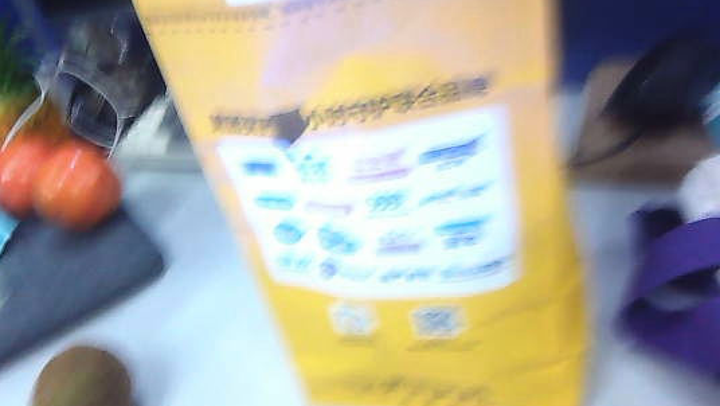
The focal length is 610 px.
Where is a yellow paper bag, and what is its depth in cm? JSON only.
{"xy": [351, 39], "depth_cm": 21.1}
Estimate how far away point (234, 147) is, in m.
0.259
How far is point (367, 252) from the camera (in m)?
0.271
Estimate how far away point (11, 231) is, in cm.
60.0
